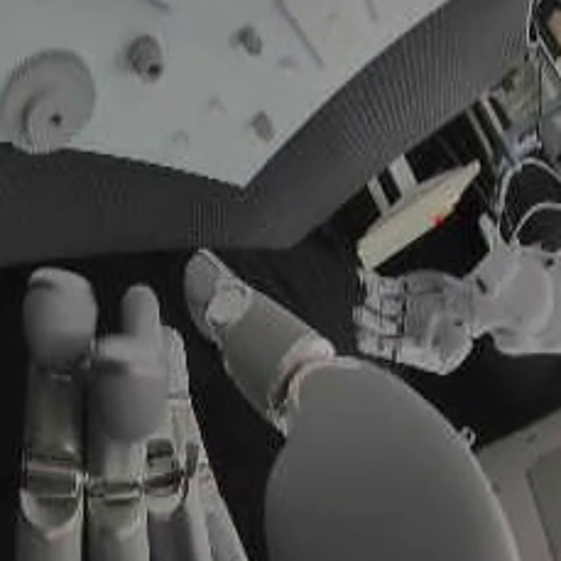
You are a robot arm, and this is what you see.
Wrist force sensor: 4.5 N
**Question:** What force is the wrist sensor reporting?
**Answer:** 4.5 N

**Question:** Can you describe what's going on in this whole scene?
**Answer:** A pale robot hand with jointed fingers fills the lower part of the view, and a second robot hand is visible on the right beside a pale, flat object. At the top is a light surface with a dark textured border, holding a round grey piece and a few small parts. Some cables and other equipment are in the background at the upper right.

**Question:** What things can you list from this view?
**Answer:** Two robot hands, a light surface with a dark border, a round grey piece, some small parts, a pale flat object with a red spot, and white cables.

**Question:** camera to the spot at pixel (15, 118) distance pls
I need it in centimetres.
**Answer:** From the lens, the spot at pixel (15, 118) is about 15.7 cm away.

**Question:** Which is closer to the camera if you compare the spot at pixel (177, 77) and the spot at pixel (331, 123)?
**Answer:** Between the spot at pixel (177, 77) and the spot at pixel (331, 123), the lens is nearest to the spot at pixel (177, 77).

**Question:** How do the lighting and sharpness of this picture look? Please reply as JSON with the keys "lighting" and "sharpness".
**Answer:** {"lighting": "dim", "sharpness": "soft and slightly blurry"}

